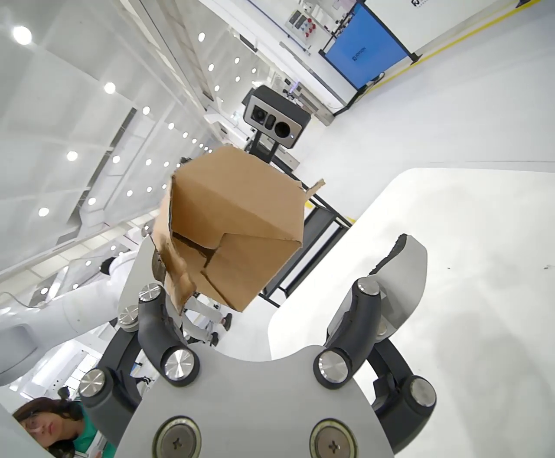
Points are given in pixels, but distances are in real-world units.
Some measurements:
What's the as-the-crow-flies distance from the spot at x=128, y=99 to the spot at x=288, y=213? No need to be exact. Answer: Around 515 cm, point to point.
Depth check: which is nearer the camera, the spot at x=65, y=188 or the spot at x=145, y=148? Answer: Looks like the spot at x=65, y=188.
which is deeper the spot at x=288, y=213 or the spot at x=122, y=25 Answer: The spot at x=122, y=25 is the farther one.
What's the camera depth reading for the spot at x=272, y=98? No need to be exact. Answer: 21 cm from the camera.
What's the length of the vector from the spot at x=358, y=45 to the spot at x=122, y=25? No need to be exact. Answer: Around 363 cm, point to point.
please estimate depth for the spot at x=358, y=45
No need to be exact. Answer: About 290 cm from the camera.
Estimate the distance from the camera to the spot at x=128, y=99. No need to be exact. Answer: It's roughly 386 cm from the lens.
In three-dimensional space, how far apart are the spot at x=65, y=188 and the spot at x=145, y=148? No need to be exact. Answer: 176 cm or so.
